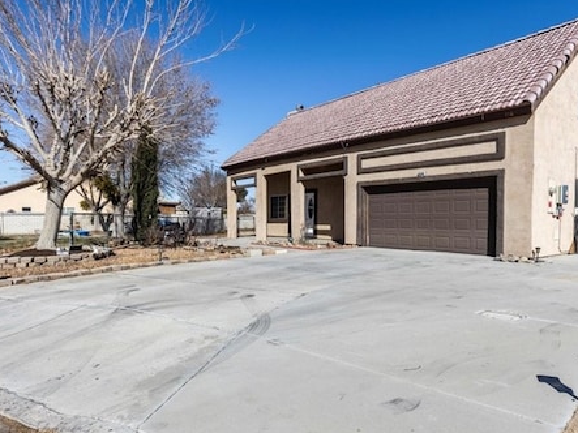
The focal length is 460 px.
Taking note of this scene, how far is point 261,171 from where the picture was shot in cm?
2200

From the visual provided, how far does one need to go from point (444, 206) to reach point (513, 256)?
9.02 ft

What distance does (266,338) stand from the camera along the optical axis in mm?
5213

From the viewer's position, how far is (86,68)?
1378 cm

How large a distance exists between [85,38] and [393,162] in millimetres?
10492

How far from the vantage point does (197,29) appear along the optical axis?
15.2 m

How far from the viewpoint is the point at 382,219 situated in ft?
51.8

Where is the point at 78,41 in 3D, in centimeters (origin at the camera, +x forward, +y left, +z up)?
(1435, 632, 528)

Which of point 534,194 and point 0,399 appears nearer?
point 0,399

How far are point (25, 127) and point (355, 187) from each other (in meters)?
10.6

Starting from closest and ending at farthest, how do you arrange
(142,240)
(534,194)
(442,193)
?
1. (534,194)
2. (442,193)
3. (142,240)

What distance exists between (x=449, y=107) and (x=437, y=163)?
174cm

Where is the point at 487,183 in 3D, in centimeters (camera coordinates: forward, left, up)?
(1269, -561, 93)

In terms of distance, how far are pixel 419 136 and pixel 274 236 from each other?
33.9 ft

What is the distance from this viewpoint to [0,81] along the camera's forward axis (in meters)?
13.1

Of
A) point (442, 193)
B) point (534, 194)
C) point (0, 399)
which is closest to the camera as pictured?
point (0, 399)

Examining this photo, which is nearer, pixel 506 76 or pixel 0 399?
pixel 0 399

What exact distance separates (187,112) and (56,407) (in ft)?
70.7

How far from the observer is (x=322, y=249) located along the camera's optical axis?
52.1 ft

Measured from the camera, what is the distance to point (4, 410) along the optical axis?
4.00 meters

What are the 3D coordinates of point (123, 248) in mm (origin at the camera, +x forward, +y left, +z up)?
(16083, 5715, -1125)

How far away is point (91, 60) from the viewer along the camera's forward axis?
618 inches

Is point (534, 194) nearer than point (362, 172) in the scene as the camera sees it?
Yes
